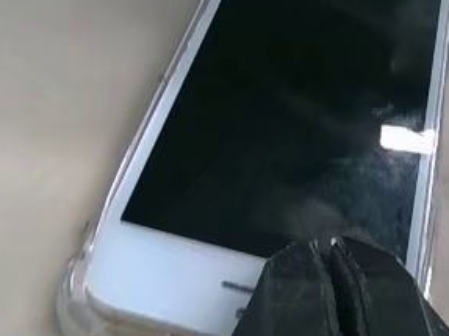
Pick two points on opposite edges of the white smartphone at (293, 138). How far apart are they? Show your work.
Physical size ≈ 5.9 cm
Opposite edges: (151, 109), (434, 168)
Apparent size = √((434 - 151)² + (168 - 109)²) = 289 px
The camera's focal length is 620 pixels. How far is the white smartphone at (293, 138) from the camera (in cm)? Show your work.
Distance = focal length × physical size / apparent size = 620 × 5.9 / 289 = 12.7 cm
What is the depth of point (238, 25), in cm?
14.4
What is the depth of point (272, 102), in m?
0.131
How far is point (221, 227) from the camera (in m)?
0.110
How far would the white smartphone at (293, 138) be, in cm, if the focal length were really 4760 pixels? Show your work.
Distance = focal length × physical size / apparent size = 4760 × 5.9 / 289 = 97.2 cm
